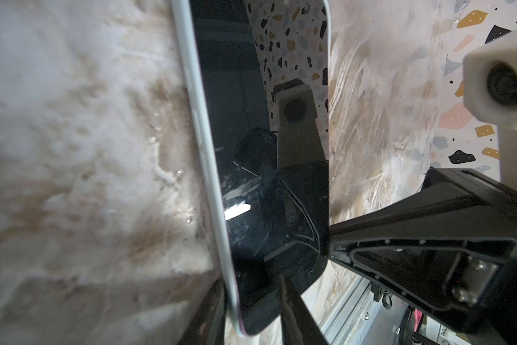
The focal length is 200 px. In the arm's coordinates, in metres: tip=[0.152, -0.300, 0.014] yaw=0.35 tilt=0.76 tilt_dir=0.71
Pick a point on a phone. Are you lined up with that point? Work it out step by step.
Phone: pixel (254, 39)
Going straight down, the gripper lands at: (249, 292)
Gap right in the picture ≈ 0.009 m
Gap up in the picture ≈ 0.104 m
Picture right, in the arm's axes = (cos(yaw), sin(yaw)) = (cos(0.35), sin(0.35)) = (0.939, 0.343)
Picture up, in the arm's axes = (-sin(yaw), cos(yaw)) = (-0.343, 0.939)
Move = gap right × picture right + gap up × picture up = 0.009 × (0.939, 0.343) + 0.104 × (-0.343, 0.939) = (-0.027, 0.101) m
New position = tip + move = (0.152, -0.300) + (-0.027, 0.101) = (0.125, -0.199) m
Distance to move = √((-0.027)² + 0.101²) = 0.105 m
Lined up (within 0.02 m)? 0.105 ≥ 0.02, so no
